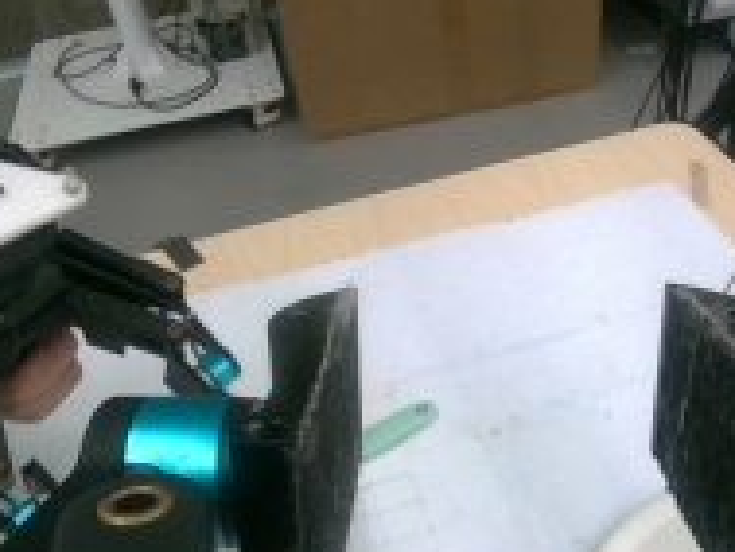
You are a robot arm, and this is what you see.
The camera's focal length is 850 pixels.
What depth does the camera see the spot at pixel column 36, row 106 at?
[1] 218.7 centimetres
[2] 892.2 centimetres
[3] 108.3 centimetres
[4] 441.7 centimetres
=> [1] 218.7 centimetres
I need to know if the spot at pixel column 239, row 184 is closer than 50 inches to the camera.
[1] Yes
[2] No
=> [2] No
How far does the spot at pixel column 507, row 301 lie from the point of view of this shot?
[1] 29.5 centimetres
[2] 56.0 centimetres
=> [2] 56.0 centimetres
